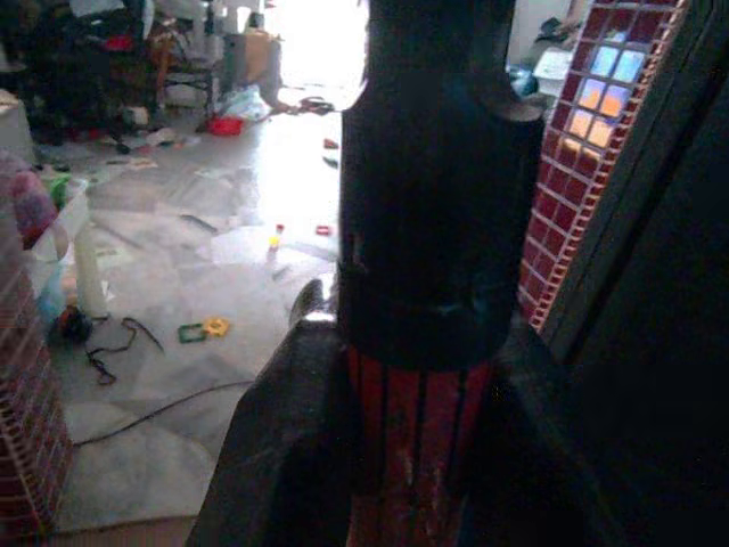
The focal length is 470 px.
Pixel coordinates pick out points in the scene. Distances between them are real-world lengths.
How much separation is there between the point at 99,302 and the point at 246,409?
136.4 cm

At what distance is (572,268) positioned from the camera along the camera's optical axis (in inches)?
30.89

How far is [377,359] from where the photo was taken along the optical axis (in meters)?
0.06

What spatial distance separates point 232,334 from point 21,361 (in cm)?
61.7

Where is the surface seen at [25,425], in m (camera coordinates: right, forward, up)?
(-0.523, 0.705, -0.235)

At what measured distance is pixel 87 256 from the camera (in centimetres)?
114.9

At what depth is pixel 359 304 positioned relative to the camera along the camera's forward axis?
0.06m

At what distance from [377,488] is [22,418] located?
0.83m

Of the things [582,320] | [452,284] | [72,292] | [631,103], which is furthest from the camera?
[72,292]

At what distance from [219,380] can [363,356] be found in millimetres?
1170

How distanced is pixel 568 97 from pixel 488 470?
0.85 m

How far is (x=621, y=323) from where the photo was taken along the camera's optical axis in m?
0.84

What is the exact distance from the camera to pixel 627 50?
0.67 m

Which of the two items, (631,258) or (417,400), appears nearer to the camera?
(417,400)

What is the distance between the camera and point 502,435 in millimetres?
61

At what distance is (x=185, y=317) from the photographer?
4.326 feet

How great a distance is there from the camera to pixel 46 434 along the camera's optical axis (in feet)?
2.58

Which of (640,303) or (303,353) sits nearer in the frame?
(303,353)

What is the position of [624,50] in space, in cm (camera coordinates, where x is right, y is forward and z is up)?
(37.3, 67.4, 32.2)

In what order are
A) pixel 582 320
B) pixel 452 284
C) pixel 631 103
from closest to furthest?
pixel 452 284 → pixel 631 103 → pixel 582 320

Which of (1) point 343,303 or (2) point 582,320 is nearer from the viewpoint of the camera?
(1) point 343,303

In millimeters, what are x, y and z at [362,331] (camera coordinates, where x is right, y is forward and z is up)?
(-1, 62, -8)

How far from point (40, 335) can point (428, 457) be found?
88.9cm
